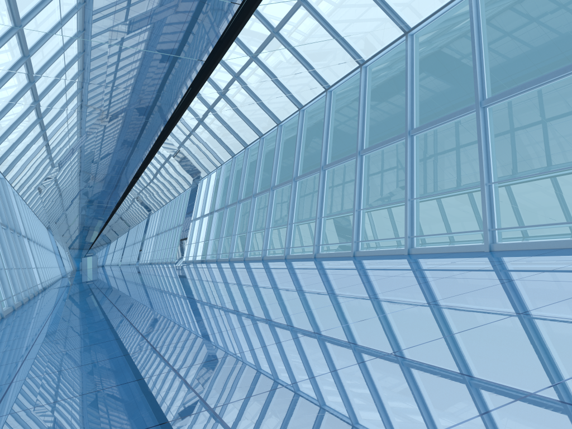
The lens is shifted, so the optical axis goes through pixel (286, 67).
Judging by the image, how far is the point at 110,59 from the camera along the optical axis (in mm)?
7845

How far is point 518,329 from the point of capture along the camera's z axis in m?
2.67

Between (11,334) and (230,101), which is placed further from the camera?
(230,101)

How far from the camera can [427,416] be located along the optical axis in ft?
5.71

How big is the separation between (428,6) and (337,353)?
24.1 feet

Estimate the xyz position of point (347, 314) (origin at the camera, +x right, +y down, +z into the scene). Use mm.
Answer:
(514, 2058, 3938)

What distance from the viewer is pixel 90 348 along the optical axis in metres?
4.29

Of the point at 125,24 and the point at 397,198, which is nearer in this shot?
the point at 125,24

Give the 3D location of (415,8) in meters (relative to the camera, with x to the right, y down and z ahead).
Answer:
(2.44, -1.11, 8.89)

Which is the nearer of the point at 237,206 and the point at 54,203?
the point at 237,206

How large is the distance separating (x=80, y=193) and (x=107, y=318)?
1773cm

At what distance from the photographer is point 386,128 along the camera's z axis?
44477mm

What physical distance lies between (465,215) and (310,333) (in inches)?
1827

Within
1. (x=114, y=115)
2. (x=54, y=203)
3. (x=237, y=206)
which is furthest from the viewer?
(x=54, y=203)

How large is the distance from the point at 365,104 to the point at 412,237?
3.89 metres

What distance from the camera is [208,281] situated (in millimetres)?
9893

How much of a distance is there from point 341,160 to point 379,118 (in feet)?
110

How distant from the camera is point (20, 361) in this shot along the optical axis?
13.9 feet

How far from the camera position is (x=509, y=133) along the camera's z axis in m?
51.0

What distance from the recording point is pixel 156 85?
8.93m

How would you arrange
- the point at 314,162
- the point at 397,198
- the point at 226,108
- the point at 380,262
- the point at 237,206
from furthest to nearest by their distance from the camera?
the point at 397,198, the point at 314,162, the point at 237,206, the point at 226,108, the point at 380,262

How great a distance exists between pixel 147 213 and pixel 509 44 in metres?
43.4

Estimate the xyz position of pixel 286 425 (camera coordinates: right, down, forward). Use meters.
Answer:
(0.00, 1.42, 1.87)
